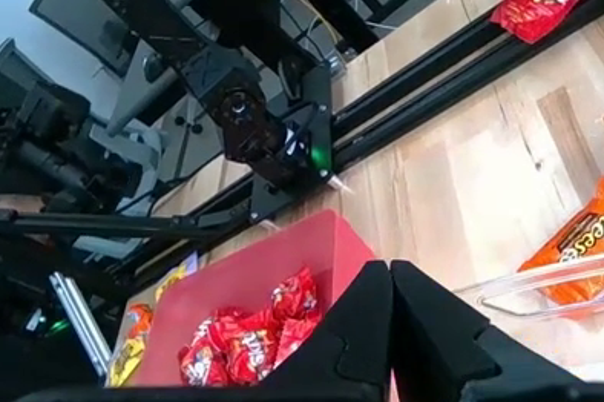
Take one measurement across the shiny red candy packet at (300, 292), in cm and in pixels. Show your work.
Real size ≈ 4.4 cm
Edges: (271, 298), (317, 290)
Apparent size = √((317 − 271)² + (298 − 290)²) = 47 px
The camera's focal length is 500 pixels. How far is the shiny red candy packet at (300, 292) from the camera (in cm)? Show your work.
Distance = focal length × real size / apparent size = 500 × 4.4 / 47 = 46.8 cm
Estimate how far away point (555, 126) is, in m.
0.392
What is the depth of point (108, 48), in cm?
310.0
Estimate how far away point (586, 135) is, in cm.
37.0
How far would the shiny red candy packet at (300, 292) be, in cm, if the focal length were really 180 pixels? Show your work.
Distance = focal length × real size / apparent size = 180 × 4.4 / 47 = 16.9 cm
